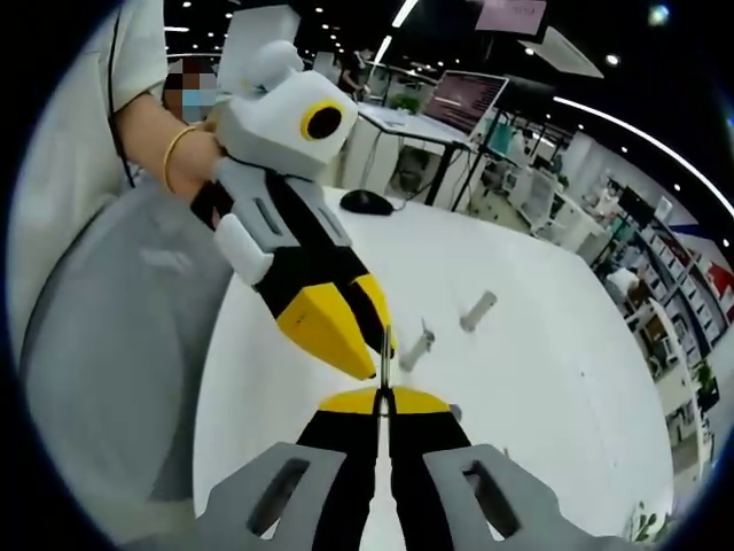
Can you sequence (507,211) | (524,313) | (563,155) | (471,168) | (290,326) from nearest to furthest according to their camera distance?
(290,326) < (524,313) < (471,168) < (507,211) < (563,155)

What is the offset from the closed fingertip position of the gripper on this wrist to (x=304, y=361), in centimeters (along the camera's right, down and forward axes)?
(-8.0, 2.1, 10.8)

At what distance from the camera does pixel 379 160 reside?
166.5cm

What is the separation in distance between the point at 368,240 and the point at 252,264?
33.0 centimetres

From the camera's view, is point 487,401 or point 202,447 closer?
point 202,447

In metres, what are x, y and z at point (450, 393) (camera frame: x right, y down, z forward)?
(0.082, 0.128, 0.248)

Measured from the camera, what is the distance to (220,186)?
0.093 m

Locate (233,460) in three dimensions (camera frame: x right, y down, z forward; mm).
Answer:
(-126, 156, 138)

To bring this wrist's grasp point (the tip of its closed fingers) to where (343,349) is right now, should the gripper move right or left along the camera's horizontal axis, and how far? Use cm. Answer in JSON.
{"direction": "left", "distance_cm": 1.9}

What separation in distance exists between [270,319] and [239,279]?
0.078m

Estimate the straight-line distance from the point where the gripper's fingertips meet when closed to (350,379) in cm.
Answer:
12.0

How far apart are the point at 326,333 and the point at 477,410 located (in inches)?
9.28

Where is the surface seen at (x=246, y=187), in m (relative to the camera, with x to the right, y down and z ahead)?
(-0.065, -0.045, 0.100)

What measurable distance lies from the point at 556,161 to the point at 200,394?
663.3cm

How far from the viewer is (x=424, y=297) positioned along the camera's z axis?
1.147ft

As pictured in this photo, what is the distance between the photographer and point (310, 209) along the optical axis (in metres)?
0.141

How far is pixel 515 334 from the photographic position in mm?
345

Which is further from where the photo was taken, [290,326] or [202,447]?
[202,447]

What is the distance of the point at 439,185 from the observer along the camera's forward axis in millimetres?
856

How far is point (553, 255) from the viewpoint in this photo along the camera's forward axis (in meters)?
0.665

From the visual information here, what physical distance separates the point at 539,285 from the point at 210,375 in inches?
24.76

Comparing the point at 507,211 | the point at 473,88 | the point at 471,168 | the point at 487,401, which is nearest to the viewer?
the point at 487,401

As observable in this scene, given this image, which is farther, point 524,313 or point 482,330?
point 524,313

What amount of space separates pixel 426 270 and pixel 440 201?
1.875 m

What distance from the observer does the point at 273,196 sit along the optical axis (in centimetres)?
13.8

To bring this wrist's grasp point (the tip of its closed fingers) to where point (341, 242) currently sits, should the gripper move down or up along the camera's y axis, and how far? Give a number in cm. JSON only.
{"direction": "up", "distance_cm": 8.5}

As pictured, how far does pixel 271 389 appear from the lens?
0.201 m
